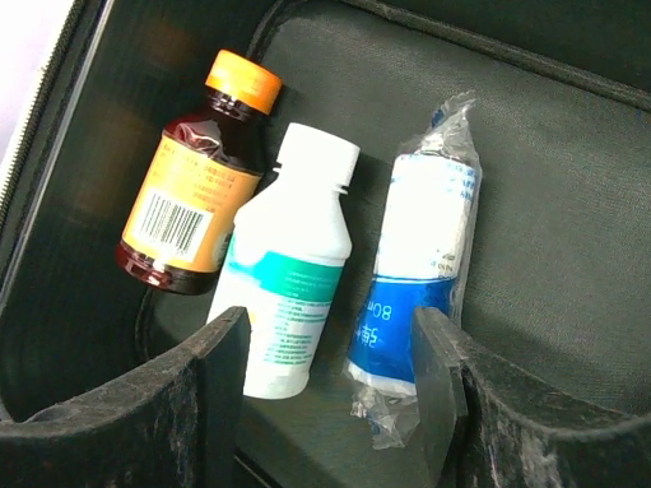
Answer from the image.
The estimated depth of the plastic-wrapped white-and-blue roll at column 417, row 251 from the camera is 17 centimetres.
The z-distance from the camera to the point at column 231, row 32 is 22 centimetres.
In the depth comparison of the point at column 130, row 412 and the orange cap at column 245, row 80, the closer one is the point at column 130, row 412.
The real-world distance between the orange cap at column 245, row 80 and the green label at column 291, row 268 is approximately 8 centimetres.
Straight-line distance, the plastic-wrapped white-and-blue roll at column 417, row 251 to the point at column 231, row 32: 13 centimetres.
The point at column 510, row 13 and the point at column 130, row 412 are 16 centimetres apart.
The point at column 71, row 301 appears at a camera distance of 23 centimetres.
A straight line from the point at column 71, row 301 to the point at column 64, row 184 would be 6 centimetres long.
